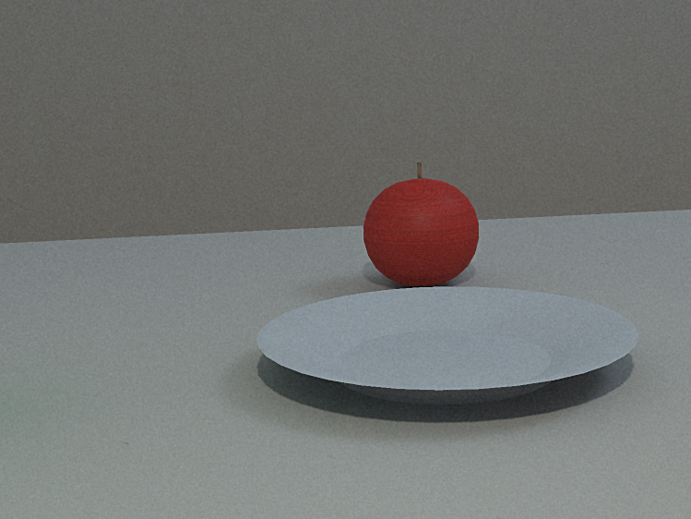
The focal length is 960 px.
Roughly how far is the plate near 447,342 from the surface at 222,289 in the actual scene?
194 mm.
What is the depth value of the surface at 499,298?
484 mm.
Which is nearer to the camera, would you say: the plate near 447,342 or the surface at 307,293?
The plate near 447,342.
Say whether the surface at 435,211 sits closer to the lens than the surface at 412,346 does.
No.
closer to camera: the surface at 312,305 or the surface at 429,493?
The surface at 429,493.
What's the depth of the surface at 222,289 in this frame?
597 mm.
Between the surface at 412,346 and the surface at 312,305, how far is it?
59 mm.
